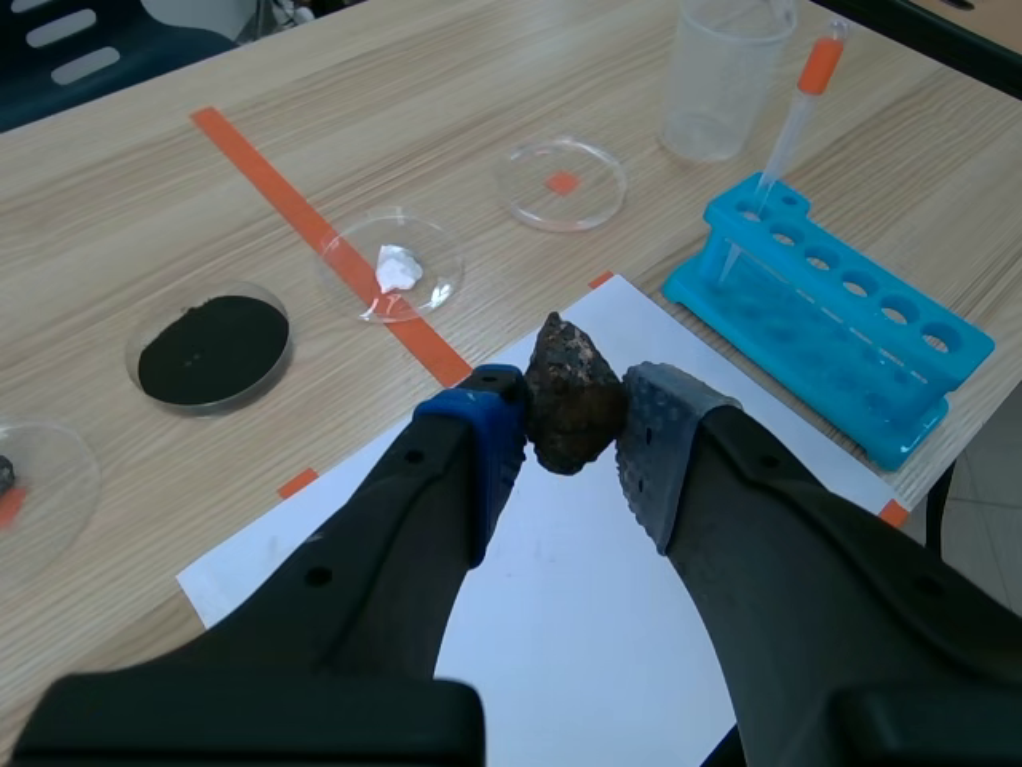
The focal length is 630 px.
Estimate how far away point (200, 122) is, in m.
0.453
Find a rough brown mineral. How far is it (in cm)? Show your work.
Position in the image: (577, 411)
Endpoints: (530, 393), (625, 393)
Size in pixels = 625 - 530 = 95 px
Physical size ≈ 2.1 cm
Distance = focal length · physical size / size in pixels = 630 · 2.1 / 95 = 13.9 cm
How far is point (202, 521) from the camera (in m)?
0.293
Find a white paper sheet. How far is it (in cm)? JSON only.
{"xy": [577, 635], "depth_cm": 27.4}
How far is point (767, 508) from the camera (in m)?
0.094
